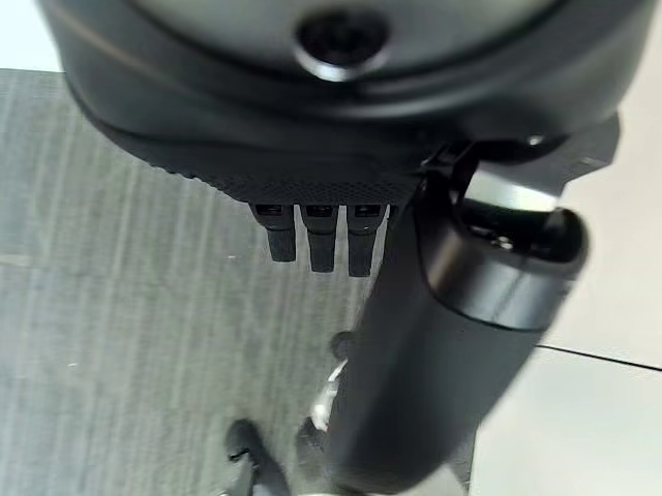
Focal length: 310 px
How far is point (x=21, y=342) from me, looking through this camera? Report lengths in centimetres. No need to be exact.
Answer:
Its depth is about 58 centimetres.
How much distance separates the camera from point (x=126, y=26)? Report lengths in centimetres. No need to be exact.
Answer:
I'd estimate 4 centimetres.
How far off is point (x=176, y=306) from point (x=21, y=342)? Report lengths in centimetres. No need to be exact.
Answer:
31 centimetres or so.
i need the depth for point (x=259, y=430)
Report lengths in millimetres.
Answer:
It's about 565 millimetres away.
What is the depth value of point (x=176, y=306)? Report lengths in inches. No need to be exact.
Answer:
About 23 inches from the camera.
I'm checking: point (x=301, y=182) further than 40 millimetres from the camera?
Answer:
Yep.
